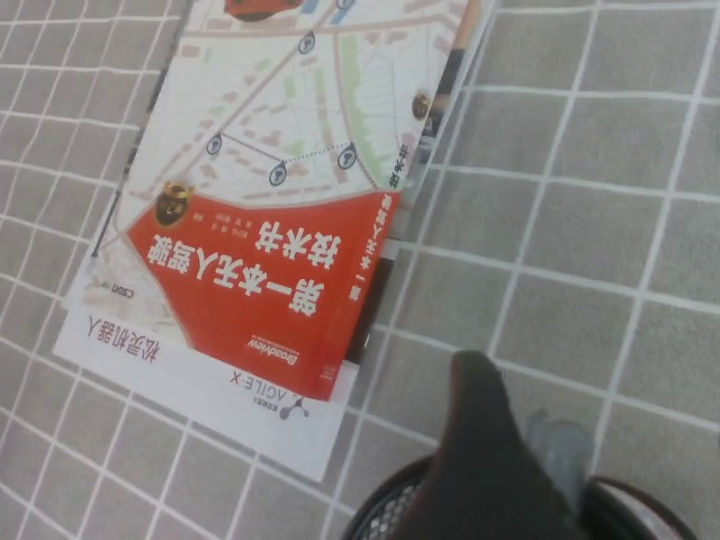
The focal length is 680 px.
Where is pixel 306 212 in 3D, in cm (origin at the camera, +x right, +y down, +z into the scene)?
(-2.1, -3.1, 31.8)

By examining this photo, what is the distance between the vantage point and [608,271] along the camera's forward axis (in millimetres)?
259

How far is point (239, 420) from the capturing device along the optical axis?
1.079ft

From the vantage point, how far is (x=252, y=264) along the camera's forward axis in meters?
0.326

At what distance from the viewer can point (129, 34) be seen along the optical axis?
467 mm

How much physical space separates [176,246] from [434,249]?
14.0 centimetres

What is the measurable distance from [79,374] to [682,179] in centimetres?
33.1

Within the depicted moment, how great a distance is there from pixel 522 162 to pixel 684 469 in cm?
13.4

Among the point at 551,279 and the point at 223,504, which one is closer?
the point at 551,279

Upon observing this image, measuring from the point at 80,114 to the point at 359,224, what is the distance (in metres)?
0.271

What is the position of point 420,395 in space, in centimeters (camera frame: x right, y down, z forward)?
(2.9, 4.9, 28.5)

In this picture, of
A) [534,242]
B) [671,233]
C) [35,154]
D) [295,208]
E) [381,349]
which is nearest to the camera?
[671,233]

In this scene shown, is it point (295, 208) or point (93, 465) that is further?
point (93, 465)

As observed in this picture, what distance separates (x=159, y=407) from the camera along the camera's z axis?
1.185 feet

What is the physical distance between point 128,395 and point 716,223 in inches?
11.66

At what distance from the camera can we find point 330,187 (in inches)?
12.41

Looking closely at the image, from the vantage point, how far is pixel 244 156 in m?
0.349

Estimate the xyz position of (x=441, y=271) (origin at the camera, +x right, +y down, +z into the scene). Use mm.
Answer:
(39, -3, 295)

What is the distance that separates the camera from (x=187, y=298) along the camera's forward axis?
13.50 inches

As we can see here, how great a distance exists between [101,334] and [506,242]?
0.243m

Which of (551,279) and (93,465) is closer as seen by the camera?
(551,279)

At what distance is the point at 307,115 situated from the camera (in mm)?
334

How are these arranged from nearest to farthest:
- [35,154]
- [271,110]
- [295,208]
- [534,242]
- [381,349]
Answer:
1. [534,242]
2. [381,349]
3. [295,208]
4. [271,110]
5. [35,154]
